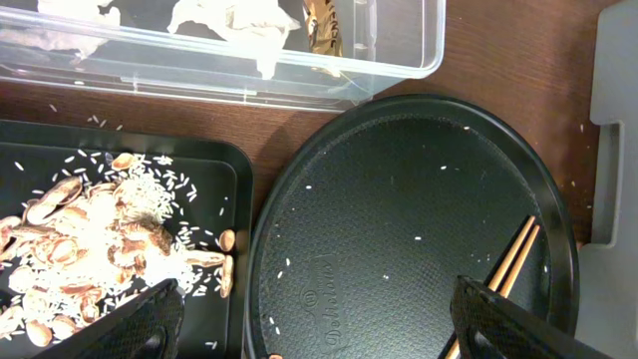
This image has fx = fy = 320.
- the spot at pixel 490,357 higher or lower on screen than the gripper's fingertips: lower
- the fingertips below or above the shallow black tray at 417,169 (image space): below
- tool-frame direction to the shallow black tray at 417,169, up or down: down
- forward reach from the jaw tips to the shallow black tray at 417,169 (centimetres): 23.1
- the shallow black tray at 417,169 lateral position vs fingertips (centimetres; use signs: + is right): +10.0
